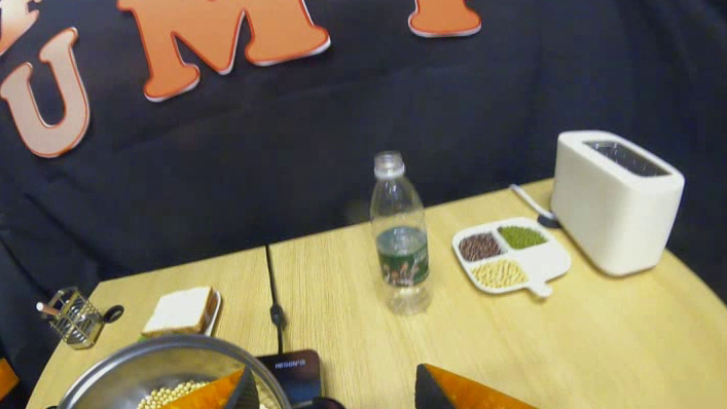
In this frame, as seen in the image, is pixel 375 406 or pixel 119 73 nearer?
pixel 375 406

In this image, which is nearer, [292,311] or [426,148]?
[292,311]

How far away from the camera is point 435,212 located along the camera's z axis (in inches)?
23.39

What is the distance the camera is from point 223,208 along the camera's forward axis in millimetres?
579

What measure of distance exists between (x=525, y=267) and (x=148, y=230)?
26.85 inches

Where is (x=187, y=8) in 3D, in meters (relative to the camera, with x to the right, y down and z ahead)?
(-0.266, -0.373, 0.382)

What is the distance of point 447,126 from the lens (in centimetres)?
58.3

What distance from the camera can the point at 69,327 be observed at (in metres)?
0.327

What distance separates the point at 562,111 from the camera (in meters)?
0.600

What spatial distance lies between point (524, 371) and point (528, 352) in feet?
0.089

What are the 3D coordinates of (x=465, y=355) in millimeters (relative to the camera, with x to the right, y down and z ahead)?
(114, 178, 305)

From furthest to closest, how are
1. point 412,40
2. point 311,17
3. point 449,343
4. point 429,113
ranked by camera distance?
point 429,113 → point 412,40 → point 311,17 → point 449,343

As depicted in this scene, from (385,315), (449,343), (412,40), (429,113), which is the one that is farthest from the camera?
(429,113)

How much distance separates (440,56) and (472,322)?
48.1 cm

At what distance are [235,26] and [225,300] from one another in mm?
499

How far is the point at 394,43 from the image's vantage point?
1.617ft

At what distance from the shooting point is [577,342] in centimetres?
27.6

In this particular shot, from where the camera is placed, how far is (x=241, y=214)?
59.2 cm

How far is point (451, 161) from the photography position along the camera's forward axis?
61.9 centimetres

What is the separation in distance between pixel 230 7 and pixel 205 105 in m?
0.198

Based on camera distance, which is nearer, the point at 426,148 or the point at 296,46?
the point at 296,46

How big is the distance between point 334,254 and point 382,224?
216 mm

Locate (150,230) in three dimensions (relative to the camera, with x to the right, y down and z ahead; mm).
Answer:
(-433, 53, 567)
